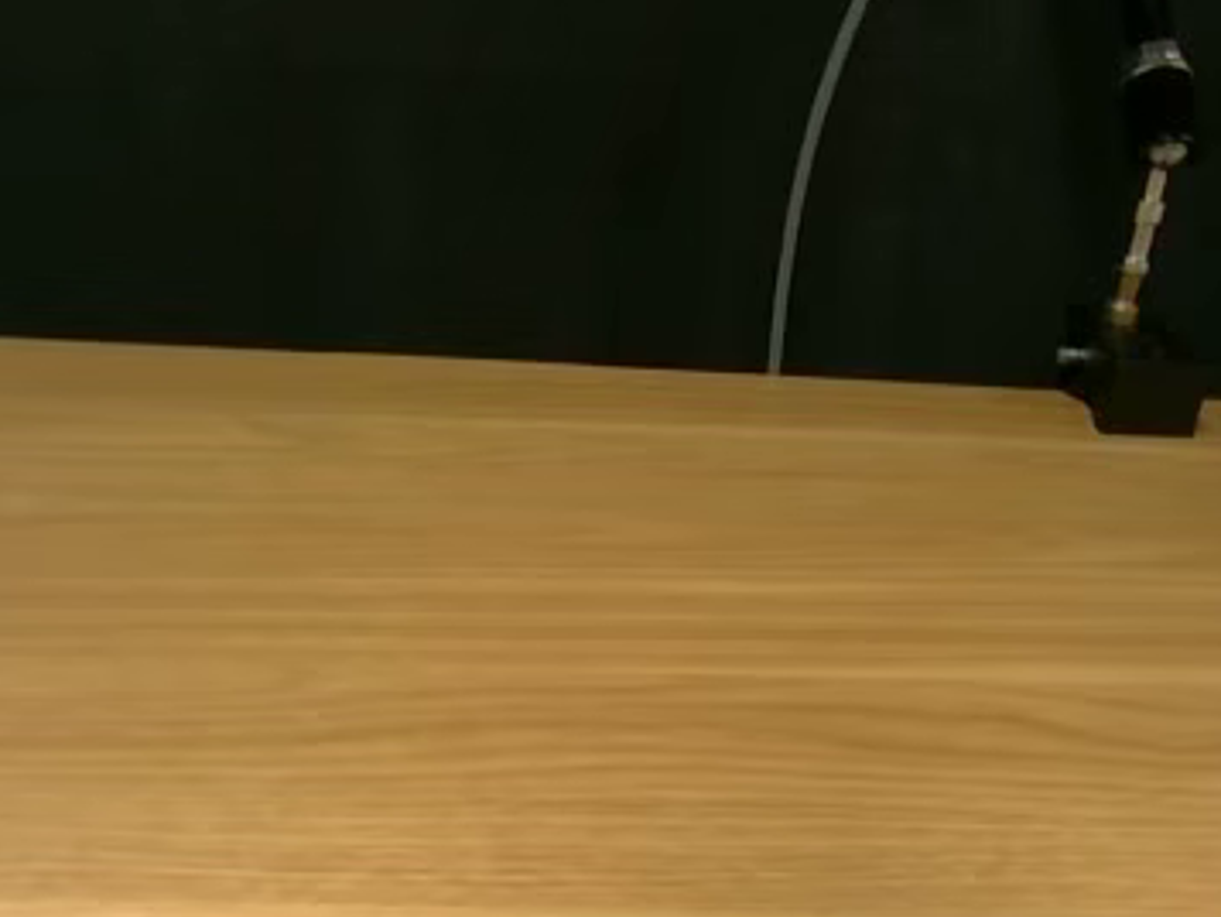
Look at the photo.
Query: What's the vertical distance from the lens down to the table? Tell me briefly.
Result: The lens's height over the table is 225 millimeters.
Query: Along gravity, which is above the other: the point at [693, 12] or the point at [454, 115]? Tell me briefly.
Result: Of the point at [693, 12] and the point at [454, 115], the point at [693, 12] is higher.
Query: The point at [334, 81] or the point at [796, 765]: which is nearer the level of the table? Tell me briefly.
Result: The one that's lower is the point at [796, 765].
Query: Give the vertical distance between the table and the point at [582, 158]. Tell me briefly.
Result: The point at [582, 158] is 68 millimeters above the table.
